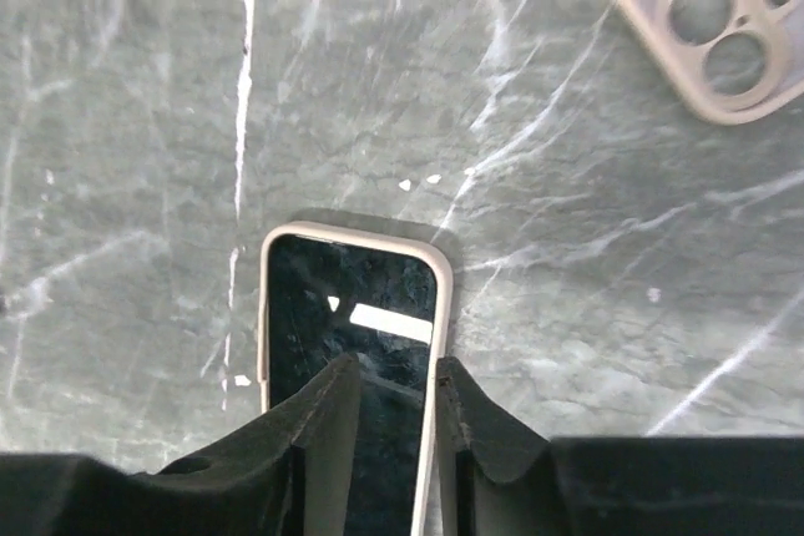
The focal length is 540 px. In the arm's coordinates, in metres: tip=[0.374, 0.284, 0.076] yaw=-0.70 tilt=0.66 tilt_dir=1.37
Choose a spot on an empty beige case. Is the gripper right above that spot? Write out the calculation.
Empty beige case: at (742, 51)
Spot straight below the gripper: (453, 308)
Gap right in the picture: about 0.082 m
Gap up in the picture: about 0.083 m
Picture right, in the arm's axes = (cos(yaw), sin(yaw)) = (cos(-0.70), sin(-0.70)) = (0.765, -0.644)
Picture up, in the arm's axes = (-sin(yaw), cos(yaw)) = (0.644, 0.765)
Move = gap right * picture right + gap up * picture up = 0.082 * (0.765, -0.644) + 0.083 * (0.644, 0.765) = (0.116, 0.011) m
New position = tip + move = (0.374, 0.284) + (0.116, 0.011) = (0.490, 0.295) m
Length of the move = sqrt(0.116^2 + 0.011^2) = 0.117 m
Lined up (within 0.02 m)? 0.117 >= 0.02, so no
